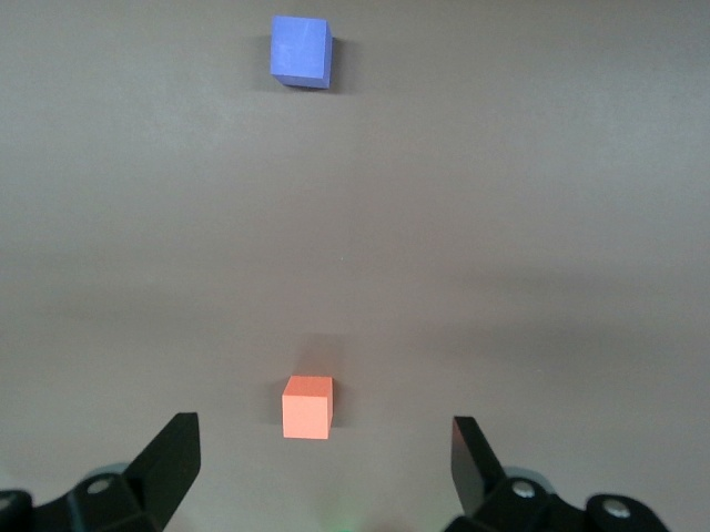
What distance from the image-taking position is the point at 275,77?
533mm

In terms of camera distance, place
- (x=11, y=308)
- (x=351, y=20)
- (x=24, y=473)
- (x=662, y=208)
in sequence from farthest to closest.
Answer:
(x=24, y=473)
(x=11, y=308)
(x=662, y=208)
(x=351, y=20)

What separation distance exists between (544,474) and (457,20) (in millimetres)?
645

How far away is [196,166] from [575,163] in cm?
48.7

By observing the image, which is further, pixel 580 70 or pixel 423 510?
pixel 423 510

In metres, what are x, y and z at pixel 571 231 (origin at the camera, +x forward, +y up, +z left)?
(0.560, 0.048, -0.281)

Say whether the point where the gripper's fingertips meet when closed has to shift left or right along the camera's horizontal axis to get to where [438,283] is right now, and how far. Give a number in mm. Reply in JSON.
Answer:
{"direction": "right", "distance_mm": 120}

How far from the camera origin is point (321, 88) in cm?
52.6

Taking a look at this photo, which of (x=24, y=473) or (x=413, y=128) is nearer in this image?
(x=413, y=128)

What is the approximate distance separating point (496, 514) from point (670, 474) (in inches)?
28.93

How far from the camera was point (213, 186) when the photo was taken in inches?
22.30

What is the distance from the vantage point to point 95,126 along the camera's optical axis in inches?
21.86

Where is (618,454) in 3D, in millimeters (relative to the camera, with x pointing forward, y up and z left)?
(630, -278, -386)

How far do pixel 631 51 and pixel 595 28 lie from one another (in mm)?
53

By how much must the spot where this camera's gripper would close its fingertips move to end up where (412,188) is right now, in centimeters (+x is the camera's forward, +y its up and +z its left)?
(39.3, 16.2, -8.1)

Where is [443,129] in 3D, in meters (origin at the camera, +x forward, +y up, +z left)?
(0.538, 0.174, -0.107)

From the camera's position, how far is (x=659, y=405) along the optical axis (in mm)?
609

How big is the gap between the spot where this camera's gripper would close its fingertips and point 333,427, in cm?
51.0

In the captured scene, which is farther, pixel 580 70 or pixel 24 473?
pixel 24 473

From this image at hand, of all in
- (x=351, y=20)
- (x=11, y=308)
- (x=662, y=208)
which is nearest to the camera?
(x=351, y=20)

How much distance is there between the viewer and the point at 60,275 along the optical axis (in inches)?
23.77

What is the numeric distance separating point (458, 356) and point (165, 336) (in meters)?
0.421

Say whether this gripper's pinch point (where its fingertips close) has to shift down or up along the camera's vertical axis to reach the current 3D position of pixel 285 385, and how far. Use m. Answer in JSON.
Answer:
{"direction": "down", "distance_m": 0.112}

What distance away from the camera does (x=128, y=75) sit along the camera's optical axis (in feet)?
1.770

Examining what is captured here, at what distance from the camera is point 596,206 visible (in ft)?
1.810

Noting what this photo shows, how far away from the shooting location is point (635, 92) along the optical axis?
0.519 meters

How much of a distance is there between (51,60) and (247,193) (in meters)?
0.295
